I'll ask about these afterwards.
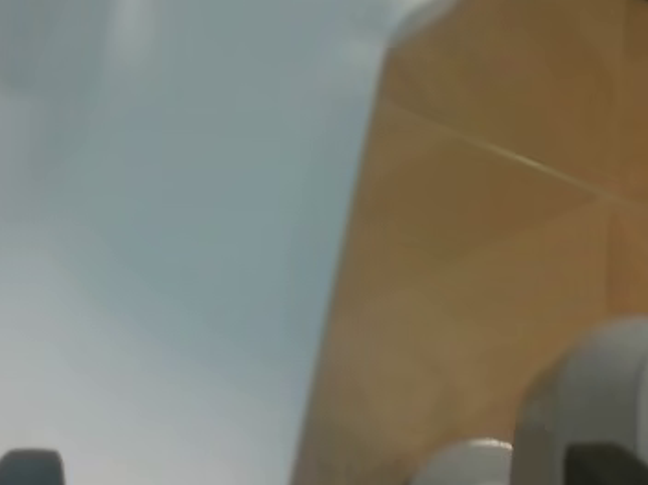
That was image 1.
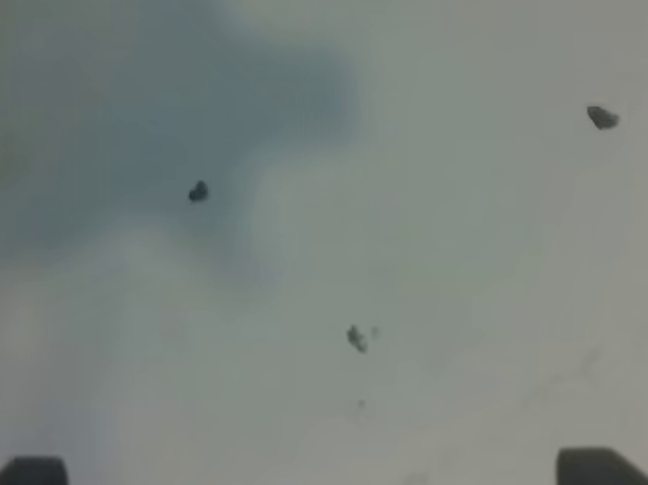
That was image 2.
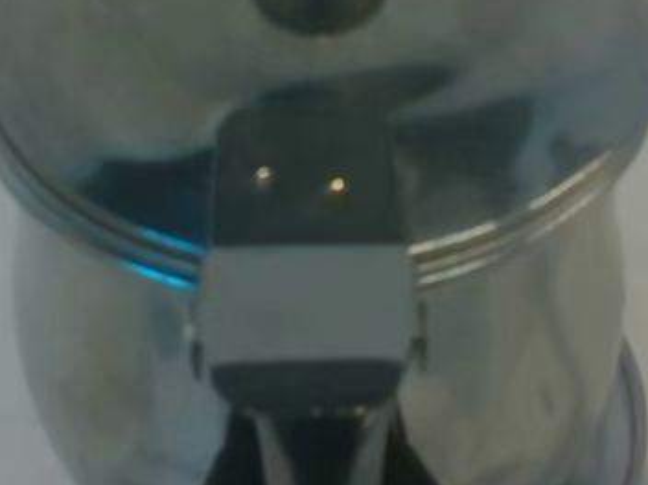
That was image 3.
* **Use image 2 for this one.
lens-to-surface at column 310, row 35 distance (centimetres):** 31.2
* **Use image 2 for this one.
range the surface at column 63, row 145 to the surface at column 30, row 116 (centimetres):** 1.2
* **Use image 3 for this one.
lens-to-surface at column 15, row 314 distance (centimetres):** 25.9
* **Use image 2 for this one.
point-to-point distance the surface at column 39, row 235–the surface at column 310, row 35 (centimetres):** 9.4
